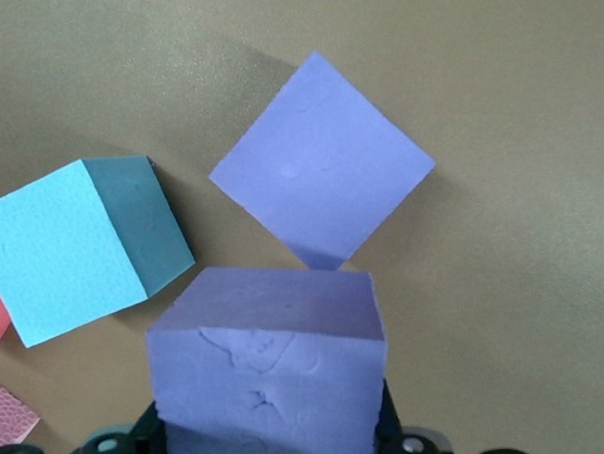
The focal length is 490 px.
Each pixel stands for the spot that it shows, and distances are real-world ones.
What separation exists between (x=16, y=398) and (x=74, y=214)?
14.9cm

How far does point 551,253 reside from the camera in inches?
9.32

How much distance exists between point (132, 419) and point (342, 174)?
190 millimetres

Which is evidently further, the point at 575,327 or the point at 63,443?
the point at 63,443

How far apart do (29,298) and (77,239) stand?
0.108 feet

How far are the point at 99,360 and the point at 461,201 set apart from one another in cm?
20.8

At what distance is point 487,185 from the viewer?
0.766 feet

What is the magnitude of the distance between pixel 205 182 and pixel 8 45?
0.118m

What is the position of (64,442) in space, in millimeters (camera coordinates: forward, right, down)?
(274, -135, 122)

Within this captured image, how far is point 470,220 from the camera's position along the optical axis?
0.237m

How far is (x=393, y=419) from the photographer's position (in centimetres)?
12.9

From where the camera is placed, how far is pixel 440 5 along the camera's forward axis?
0.729 ft

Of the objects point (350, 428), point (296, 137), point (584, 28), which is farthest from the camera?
point (584, 28)

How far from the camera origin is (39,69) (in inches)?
9.48

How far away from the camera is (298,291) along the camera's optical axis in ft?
0.477

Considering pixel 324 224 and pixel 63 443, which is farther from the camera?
pixel 63 443

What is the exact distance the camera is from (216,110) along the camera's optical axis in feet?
0.779

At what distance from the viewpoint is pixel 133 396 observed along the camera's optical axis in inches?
10.47

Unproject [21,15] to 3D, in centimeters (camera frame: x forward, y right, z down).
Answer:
(23.7, -13.6, -10.3)

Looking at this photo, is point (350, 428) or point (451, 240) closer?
point (350, 428)

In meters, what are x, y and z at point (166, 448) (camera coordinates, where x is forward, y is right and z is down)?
(0.130, -0.037, 0.060)

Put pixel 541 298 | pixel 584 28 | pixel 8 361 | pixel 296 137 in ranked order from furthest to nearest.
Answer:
pixel 8 361, pixel 541 298, pixel 584 28, pixel 296 137

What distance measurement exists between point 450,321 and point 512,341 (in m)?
0.034
